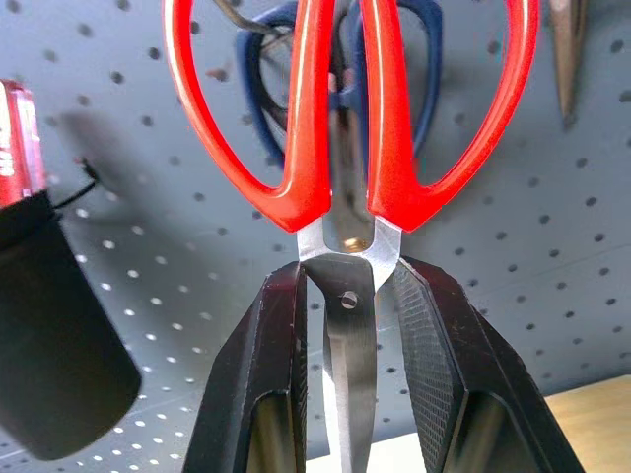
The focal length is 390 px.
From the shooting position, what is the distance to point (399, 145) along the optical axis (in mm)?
87

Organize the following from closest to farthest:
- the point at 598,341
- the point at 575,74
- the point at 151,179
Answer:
the point at 575,74
the point at 151,179
the point at 598,341

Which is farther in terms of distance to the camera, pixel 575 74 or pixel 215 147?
pixel 575 74

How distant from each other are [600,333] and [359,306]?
0.260m

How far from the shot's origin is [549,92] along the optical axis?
195mm

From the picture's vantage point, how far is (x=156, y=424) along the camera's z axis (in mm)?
354

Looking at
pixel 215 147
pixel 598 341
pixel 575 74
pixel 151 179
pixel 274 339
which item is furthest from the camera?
pixel 598 341

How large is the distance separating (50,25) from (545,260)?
31.5 centimetres

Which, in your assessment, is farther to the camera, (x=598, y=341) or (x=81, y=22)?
(x=598, y=341)

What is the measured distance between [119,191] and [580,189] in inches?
10.78

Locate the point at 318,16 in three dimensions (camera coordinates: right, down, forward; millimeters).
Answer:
(1, -46, 80)

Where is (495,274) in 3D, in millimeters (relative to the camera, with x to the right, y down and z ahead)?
(118, 23, 252)

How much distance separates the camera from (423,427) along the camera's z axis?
0.251 feet

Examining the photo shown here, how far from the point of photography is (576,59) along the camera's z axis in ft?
0.601

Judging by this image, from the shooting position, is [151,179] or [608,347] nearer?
[151,179]

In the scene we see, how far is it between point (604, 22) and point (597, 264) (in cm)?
14.2

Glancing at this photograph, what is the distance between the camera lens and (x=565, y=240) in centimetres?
23.7

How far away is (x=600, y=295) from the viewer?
0.839ft

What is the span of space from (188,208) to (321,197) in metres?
0.170

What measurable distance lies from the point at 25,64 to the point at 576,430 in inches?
15.80

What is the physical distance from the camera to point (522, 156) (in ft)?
0.695

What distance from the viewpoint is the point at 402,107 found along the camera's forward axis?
0.277 ft

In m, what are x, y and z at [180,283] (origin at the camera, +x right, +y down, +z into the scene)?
(-0.093, 0.031, 0.273)
